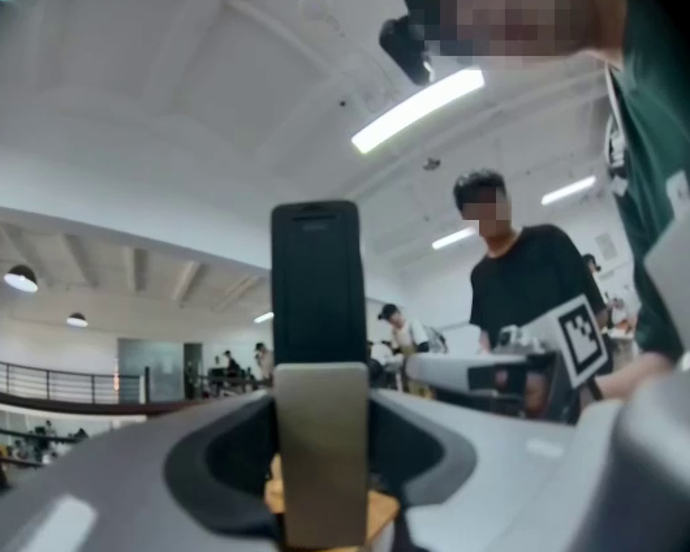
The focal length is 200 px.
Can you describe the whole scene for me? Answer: The view looks up into a large white room with long ceiling lights, and parts of a gripper fill the lower foreground. A person in a black T-shirt stands to the right, and someone in a green top is very close at the right edge. More people are in the background, and a railing runs along the left.
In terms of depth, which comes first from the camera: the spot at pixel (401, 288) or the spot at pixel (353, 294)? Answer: The spot at pixel (353, 294).
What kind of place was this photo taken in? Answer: It was taken indoors, in a large open room with white walls and a high ceiling.
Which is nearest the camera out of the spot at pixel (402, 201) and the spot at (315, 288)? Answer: The spot at (315, 288).
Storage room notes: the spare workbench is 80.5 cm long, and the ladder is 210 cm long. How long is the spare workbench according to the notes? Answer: 80.5 cm
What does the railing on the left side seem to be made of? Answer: Dark metal, by the look of it
